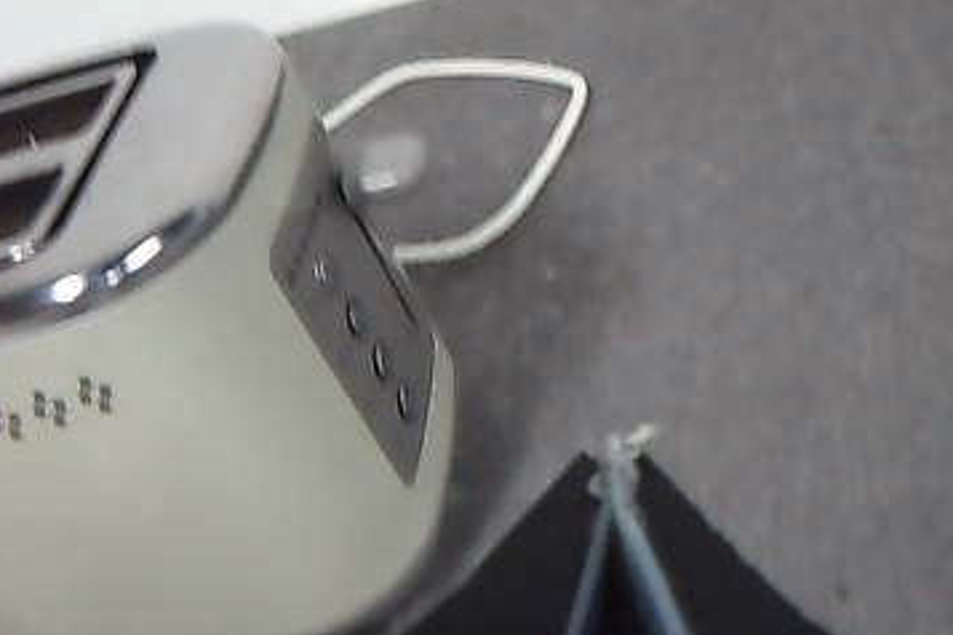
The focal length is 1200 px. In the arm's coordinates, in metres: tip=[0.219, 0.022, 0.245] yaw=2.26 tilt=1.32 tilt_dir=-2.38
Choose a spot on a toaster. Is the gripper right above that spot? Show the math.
Toaster: pixel (110, 388)
Spot straight below the gripper: below the picture
Offset right in the picture ≈ -0.168 m
Offset up in the picture ≈ 0.147 m
Picture right, in the arm's axes = (cos(yaw), sin(yaw)) = (cos(2.26), sin(2.26)) = (-0.636, 0.772)
Picture up, in the arm's axes = (-sin(yaw), cos(yaw)) = (-0.772, -0.636)
Move = offset right × picture right + offset up × picture up = -0.168 × (-0.636, 0.772) + 0.147 × (-0.772, -0.636) = (-0.007, -0.223) m
Target = tip + move = (0.219, 0.022) + (-0.007, -0.223) = (0.212, -0.201) m
Distance to move = √((-0.007)² + (-0.223)²) = 0.223 m
Lined up (within 0.02 m)? 0.223 ≥ 0.02, so no
